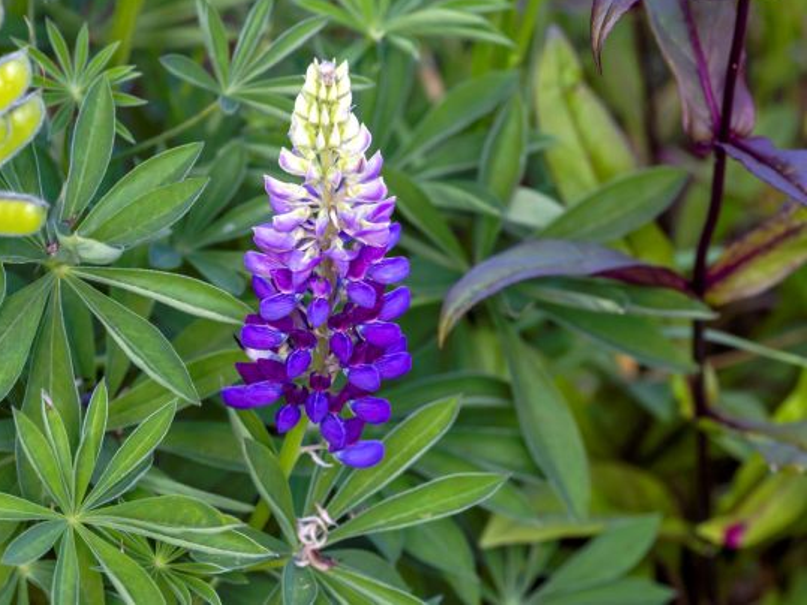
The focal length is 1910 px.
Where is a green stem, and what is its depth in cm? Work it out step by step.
Location: (285, 466)
Endpoints: (255, 527), (306, 417)
Span in the image = sqrt((306 - 255)**2 + (527 - 417)**2) = 121 px
True span ~ 4.4 cm
Depth = focal length * true span / span in the image = 1910 * 4.4 / 121 = 69.5 cm
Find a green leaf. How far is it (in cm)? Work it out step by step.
Location: (547, 423)
Endpoints: (497, 315), (584, 514)
Span in the image = sqrt((584 - 497)**2 + (514 - 315)**2) = 217 px
True span ~ 9.2 cm
Depth = focal length * true span / span in the image = 1910 * 9.2 / 217 = 81.0 cm
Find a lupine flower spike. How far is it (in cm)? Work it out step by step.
Location: (327, 279)
Endpoints: (330, 63), (330, 450)
Span in the image = 450 - 63 = 387 px
True span ~ 12.9 cm
Depth = focal length * true span / span in the image = 1910 * 12.9 / 387 = 63.7 cm
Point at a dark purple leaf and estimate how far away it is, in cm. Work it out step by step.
Location: (541, 267)
Endpoints: (448, 291), (670, 273)
Span in the image = sqrt((670 - 448)**2 + (291 - 273)**2) = 223 px
True span ~ 9.1 cm
Depth = focal length * true span / span in the image = 1910 * 9.1 / 223 = 77.9 cm
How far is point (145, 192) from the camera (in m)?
0.674
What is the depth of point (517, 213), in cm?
87.5
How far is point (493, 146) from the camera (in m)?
0.859
